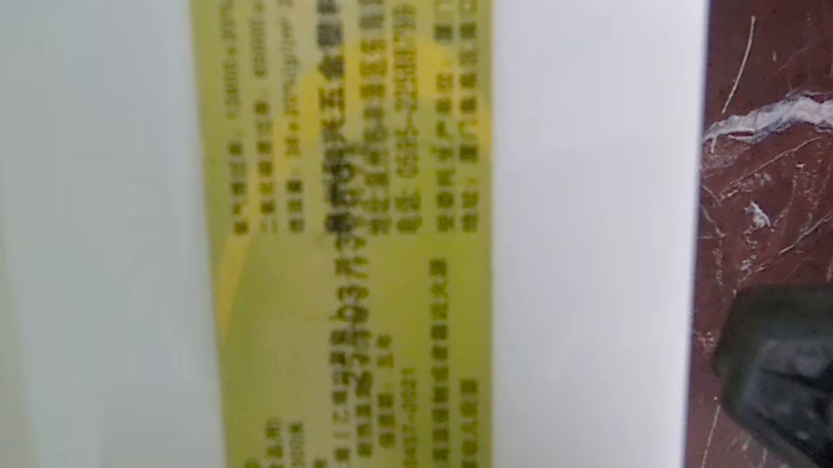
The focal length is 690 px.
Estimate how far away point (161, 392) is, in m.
0.073
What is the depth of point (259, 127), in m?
0.068
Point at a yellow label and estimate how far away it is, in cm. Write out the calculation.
Position in the image: (343, 193)
Edges: (213, 274), (490, 272)
Size in the image = √((490 − 213)² + (274 − 272)²) = 277 px
Real size ≈ 2.8 cm
Depth = focal length × real size / size in the image = 690 × 2.8 / 277 = 7.0 cm
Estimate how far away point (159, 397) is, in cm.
7.3
